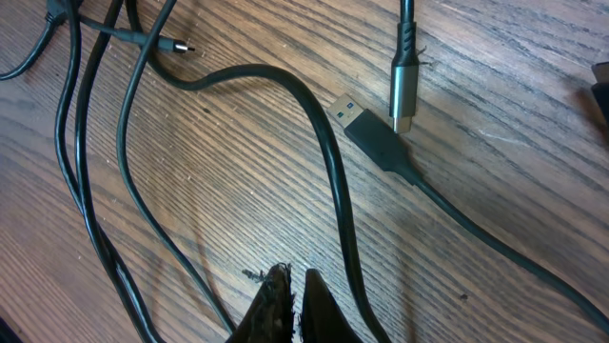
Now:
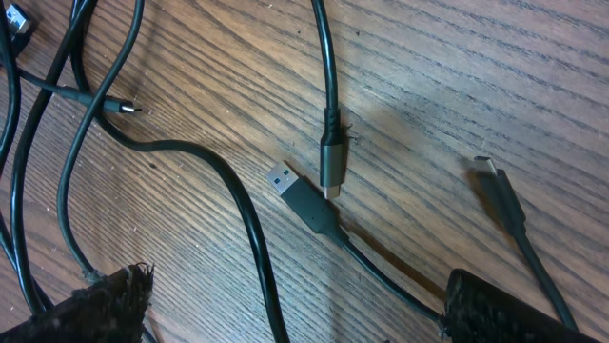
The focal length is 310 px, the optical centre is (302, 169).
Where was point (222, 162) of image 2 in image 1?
[287, 75]
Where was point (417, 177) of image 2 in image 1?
[506, 104]
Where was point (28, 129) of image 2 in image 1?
[89, 69]
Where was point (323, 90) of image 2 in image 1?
[391, 11]
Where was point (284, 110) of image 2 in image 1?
[347, 39]
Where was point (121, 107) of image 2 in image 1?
[174, 45]
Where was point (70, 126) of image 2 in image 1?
[127, 76]
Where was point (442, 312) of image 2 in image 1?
[538, 262]
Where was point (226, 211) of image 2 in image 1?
[283, 155]
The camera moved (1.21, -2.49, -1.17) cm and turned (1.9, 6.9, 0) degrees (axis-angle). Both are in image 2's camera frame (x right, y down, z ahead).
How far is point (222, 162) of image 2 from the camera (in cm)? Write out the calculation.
Match in image 1: (287, 75)
Lens distortion: small
With the camera's turn undone = (287, 75) rotated by (-1.9, -6.9, 0) degrees = (249, 85)
Shift in y = 85 - 162 = -77 px
Pixels from centre = 85 - 169 = -84 px
Depth = (focal length * move down - pixels from centre * move ahead) / shift = (310 * (-2.49) - (-84) * (-1.17)) / (-77) = (-771.9 - 98.28) / (-77) = -870.18 / (-77) = 11.3 cm
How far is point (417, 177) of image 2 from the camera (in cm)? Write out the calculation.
Match in image 1: (506, 104)
Lens distortion: small
With the camera's turn undone = (506, 104) rotated by (-1.9, -6.9, 0) degrees = (455, 119)
Shift in y = 119 - 177 = -58 px
Pixels from centre = 119 - 169 = -50 px
Depth = (focal length * move down - pixels from centre * move ahead) / shift = (310 * (-2.49) - (-50) * (-1.17)) / (-58) = (-771.9 - 58.5) / (-58) = -830.4 / (-58) = 14.3 cm
